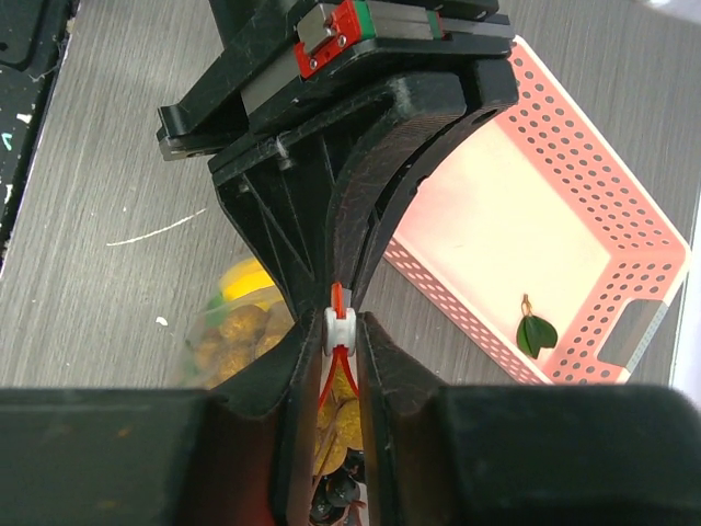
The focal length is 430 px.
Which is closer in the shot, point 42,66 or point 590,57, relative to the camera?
point 42,66

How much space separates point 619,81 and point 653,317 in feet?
0.954

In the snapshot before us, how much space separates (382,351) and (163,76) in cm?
33.8

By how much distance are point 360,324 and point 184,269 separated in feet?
0.857

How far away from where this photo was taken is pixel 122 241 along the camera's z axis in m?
0.335

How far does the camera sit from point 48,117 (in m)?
0.321

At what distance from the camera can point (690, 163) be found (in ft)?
1.795

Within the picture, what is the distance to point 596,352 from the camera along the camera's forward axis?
0.426 meters

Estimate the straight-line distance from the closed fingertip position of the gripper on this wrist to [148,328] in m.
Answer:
0.247

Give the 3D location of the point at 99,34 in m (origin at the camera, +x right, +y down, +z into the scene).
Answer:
(-0.192, -0.182, 0.333)

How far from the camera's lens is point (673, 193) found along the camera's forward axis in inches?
21.06

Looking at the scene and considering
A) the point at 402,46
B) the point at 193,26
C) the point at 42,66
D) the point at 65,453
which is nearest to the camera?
the point at 65,453

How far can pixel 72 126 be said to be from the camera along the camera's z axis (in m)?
0.326

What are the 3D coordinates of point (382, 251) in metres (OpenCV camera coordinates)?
(0.014, -0.006, 0.161)

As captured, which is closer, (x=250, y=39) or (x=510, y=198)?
(x=250, y=39)

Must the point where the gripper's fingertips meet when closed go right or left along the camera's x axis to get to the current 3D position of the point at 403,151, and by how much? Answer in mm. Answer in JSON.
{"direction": "right", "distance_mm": 17}

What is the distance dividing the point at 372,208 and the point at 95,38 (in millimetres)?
325

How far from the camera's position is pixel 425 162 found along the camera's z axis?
0.131 m

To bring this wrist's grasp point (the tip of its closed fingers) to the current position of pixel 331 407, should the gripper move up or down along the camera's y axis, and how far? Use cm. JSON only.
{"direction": "down", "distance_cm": 4.7}

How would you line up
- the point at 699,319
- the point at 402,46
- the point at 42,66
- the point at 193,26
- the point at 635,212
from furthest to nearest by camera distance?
the point at 699,319 > the point at 635,212 > the point at 193,26 > the point at 42,66 > the point at 402,46

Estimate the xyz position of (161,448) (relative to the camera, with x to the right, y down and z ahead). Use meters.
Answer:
(-0.014, 0.013, 0.032)

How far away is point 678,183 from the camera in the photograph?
53.9cm

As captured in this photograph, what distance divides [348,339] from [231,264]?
0.248 meters

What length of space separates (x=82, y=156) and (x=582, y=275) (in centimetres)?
50.1

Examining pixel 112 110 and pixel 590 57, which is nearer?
pixel 112 110

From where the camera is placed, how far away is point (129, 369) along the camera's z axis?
0.336 m

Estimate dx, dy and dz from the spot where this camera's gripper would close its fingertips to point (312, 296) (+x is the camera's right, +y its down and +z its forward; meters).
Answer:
(-0.010, -0.007, 0.013)
